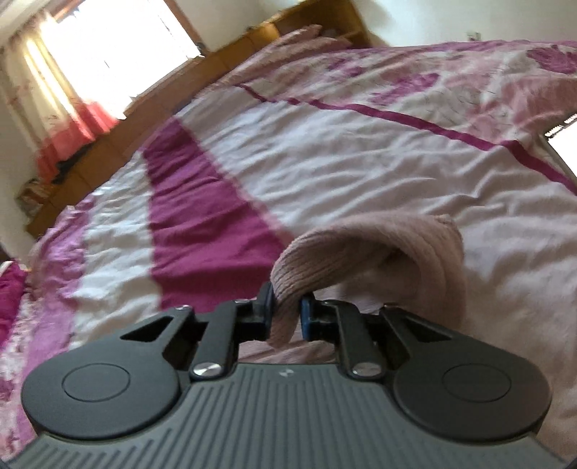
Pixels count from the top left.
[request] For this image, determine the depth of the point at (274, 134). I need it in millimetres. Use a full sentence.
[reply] From where the picture was taken, the point at (274, 134) is about 483 millimetres away.
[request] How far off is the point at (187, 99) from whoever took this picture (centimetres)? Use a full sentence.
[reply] The point at (187, 99) has a depth from the camera of 193.2 centimetres.
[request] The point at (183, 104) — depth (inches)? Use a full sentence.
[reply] The depth of the point at (183, 104) is 76.1 inches.
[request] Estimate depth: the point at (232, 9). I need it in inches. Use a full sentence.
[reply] Measured from the camera, the point at (232, 9) is 81.4 inches away.
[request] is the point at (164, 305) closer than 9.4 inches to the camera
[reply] No.
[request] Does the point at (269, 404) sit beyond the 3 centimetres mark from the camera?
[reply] Yes.
